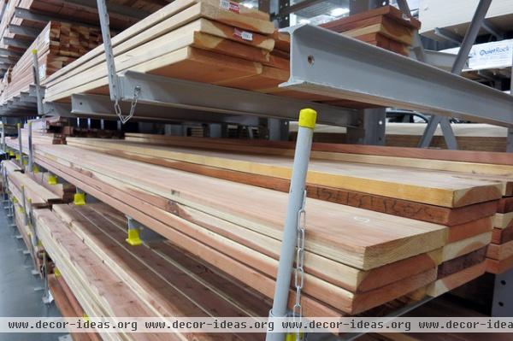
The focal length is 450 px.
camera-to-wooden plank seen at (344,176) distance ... 3.6 feet
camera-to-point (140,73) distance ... 5.0 feet
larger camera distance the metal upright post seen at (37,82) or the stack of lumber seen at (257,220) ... The metal upright post
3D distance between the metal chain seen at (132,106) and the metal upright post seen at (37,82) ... 6.4 feet
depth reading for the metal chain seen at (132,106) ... 5.1 feet
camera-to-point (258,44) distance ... 4.6 feet
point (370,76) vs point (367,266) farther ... Point (370,76)
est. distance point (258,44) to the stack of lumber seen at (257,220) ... 2.2 feet
